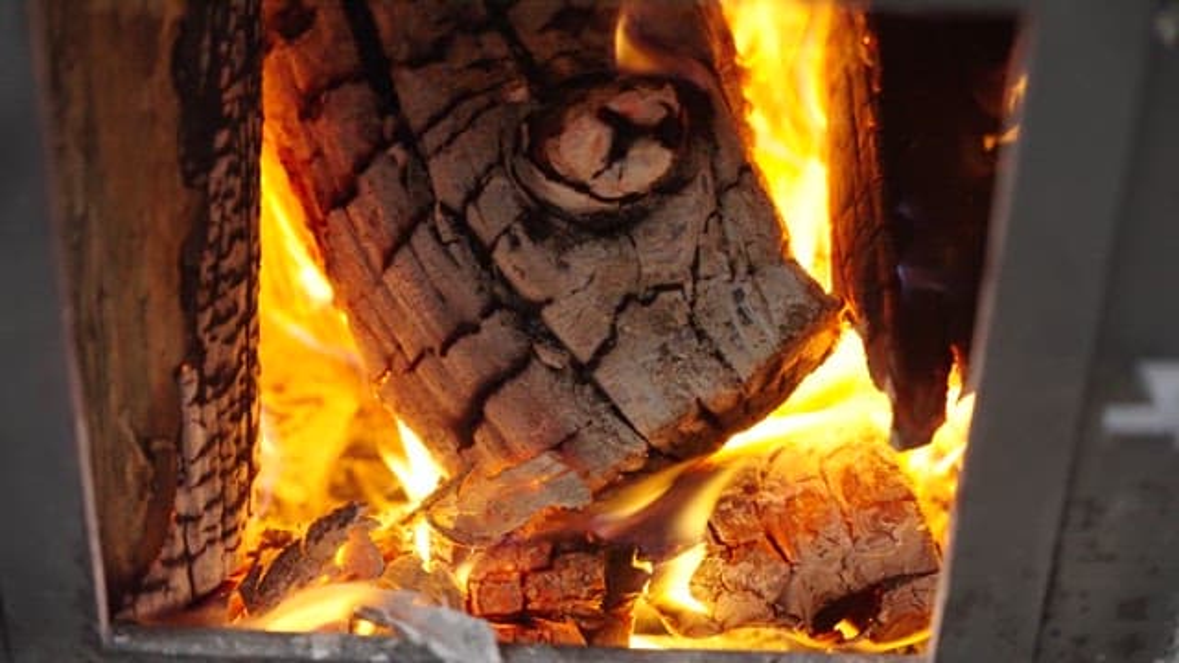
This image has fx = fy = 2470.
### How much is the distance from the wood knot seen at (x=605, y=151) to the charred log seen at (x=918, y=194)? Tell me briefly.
Around 12.9 centimeters.

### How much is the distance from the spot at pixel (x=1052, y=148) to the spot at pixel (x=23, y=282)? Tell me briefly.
Around 36.5 centimeters.

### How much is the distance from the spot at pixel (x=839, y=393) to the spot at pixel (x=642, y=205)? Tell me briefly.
Around 13.7 centimeters.

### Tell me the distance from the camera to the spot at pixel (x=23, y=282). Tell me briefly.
87.7 centimeters from the camera.

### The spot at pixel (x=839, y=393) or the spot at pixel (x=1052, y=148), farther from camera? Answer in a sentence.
That's the spot at pixel (x=839, y=393).

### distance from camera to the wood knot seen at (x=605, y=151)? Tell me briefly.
Roughly 99.2 centimeters from the viewpoint.

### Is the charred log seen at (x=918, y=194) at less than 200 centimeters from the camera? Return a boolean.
True

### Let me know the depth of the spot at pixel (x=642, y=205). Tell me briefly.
101.2 centimeters.

